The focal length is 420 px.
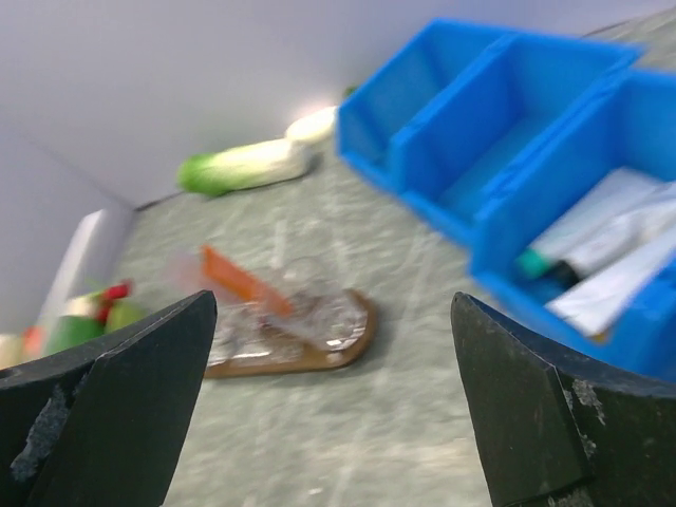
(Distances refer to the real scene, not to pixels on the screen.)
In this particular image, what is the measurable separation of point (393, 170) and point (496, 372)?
425 mm

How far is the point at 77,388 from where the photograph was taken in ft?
0.24

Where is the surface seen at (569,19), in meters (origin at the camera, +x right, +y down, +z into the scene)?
(0.326, -0.337, 0.598)

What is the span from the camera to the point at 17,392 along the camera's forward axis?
0.204 feet

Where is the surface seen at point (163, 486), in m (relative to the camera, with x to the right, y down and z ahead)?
(-0.048, 0.062, 0.109)

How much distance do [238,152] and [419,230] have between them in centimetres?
39.2

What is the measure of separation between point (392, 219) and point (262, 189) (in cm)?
31.2

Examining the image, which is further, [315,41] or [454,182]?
[315,41]

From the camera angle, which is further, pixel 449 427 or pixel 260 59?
pixel 260 59

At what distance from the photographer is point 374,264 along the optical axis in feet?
1.82

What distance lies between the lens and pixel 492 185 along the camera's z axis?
0.39 metres

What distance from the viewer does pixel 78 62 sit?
0.73 meters

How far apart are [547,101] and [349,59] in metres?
0.33

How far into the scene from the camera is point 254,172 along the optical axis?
74.7 centimetres

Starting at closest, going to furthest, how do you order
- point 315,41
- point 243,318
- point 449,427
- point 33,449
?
point 33,449 → point 449,427 → point 243,318 → point 315,41

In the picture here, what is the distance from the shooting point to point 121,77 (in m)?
0.74

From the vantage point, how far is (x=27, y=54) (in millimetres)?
720

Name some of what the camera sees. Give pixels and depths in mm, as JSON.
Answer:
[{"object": "cabbage", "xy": [248, 167], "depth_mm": 743}, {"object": "dark-brown tray", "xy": [356, 340], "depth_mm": 471}, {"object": "orange toothpaste", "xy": [241, 279], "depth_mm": 466}]
